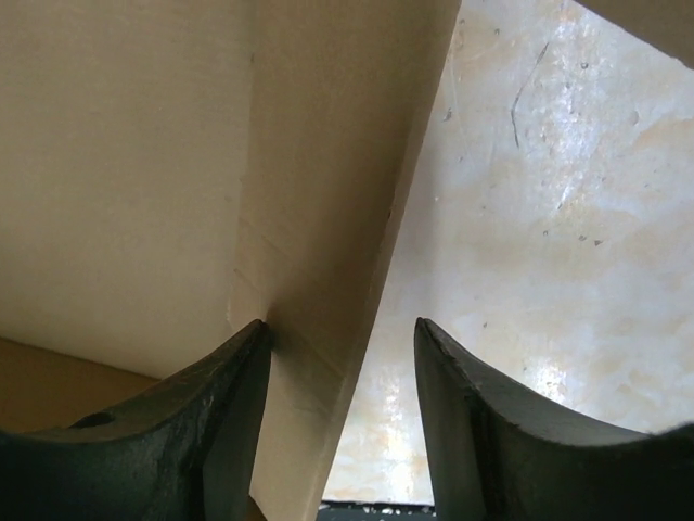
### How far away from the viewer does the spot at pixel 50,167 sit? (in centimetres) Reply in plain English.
It's roughly 18.2 cm from the lens.

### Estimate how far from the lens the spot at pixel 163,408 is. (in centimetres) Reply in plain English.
It's about 7.9 cm away.

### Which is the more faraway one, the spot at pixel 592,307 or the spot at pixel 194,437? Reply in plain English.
The more distant is the spot at pixel 592,307.

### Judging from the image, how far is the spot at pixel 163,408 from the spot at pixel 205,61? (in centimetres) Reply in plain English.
I get 12.0 cm.

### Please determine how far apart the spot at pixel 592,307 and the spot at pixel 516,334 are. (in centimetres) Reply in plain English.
approx 2.9 cm

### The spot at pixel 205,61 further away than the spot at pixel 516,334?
Nope.

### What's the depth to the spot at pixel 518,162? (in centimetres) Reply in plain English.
It's roughly 15.4 cm from the lens.

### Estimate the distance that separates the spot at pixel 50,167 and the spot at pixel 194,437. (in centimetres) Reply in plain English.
It comes to 15.5 cm.

